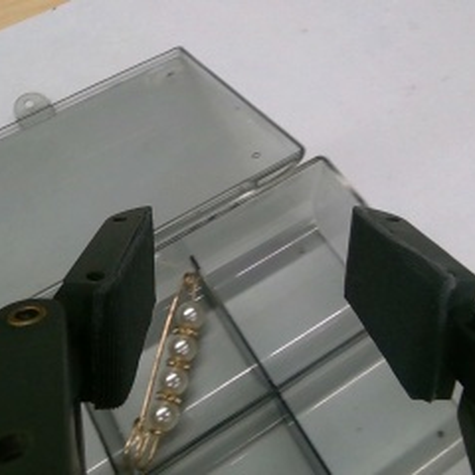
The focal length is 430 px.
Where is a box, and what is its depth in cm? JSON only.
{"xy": [157, 141], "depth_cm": 22.3}
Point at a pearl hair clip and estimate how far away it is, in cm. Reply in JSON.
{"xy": [157, 418], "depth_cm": 16.5}
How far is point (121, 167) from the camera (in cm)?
21.8
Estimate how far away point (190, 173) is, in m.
0.21
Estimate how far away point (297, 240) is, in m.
0.20
